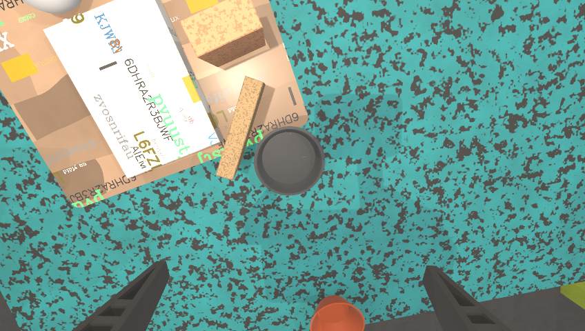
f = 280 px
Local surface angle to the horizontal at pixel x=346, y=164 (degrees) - 0°
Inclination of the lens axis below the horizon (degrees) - 75°
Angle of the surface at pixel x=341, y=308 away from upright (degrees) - 90°
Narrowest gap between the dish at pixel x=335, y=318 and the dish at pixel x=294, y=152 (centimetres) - 14.8 cm
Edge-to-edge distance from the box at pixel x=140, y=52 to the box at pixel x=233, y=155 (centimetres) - 1.0 cm
